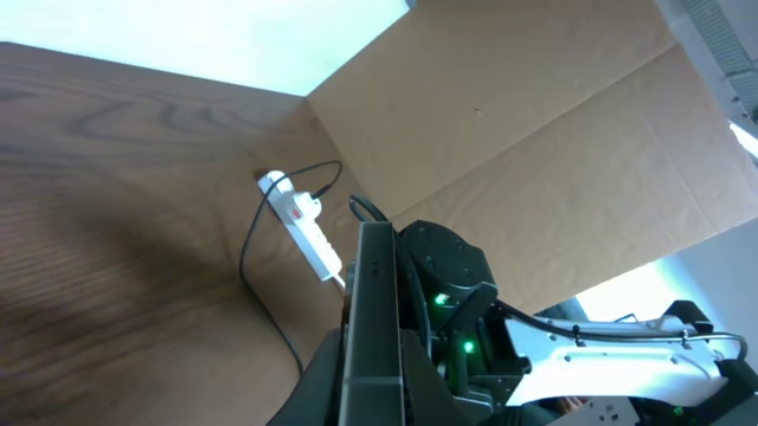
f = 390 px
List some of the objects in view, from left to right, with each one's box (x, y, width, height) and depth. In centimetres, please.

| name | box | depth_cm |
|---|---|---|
| brown cardboard sheet | [0, 44, 341, 381] | 42.5 |
| white power strip | [258, 170, 84, 113] | 63.8 |
| brown cardboard sheet | [309, 0, 365, 215] | 94.1 |
| brown cardboard sheet | [394, 47, 364, 264] | 85.0 |

